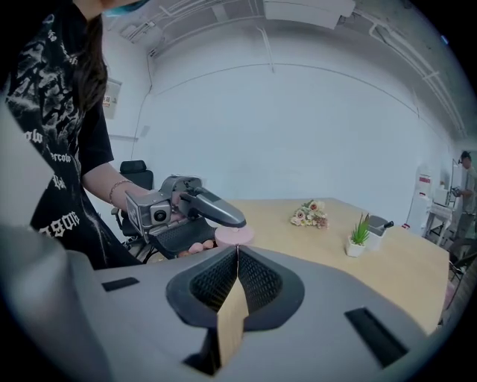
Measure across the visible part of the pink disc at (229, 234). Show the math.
True size ≈ 4.8 cm
Edges: (214, 236), (253, 233)
Size in pixels = sqrt((253 - 214)^2 + (236 - 233)^2) = 39 px
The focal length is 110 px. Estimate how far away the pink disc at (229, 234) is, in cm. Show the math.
Distance = focal length * true size / size in pixels = 110 * 4.8 / 39 = 13.5 cm
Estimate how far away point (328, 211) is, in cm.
58.4
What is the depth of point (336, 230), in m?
0.37
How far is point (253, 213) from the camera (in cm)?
60.7
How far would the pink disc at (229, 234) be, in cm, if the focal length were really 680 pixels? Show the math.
Distance = focal length * true size / size in pixels = 680 * 4.8 / 39 = 83.7 cm
